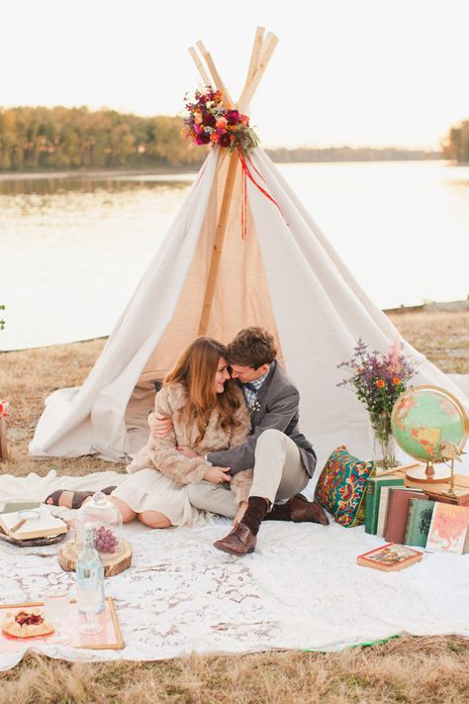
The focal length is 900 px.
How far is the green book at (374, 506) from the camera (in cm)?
459.4
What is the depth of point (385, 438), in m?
5.39
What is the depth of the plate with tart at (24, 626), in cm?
346.5
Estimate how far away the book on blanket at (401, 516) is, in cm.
447.7
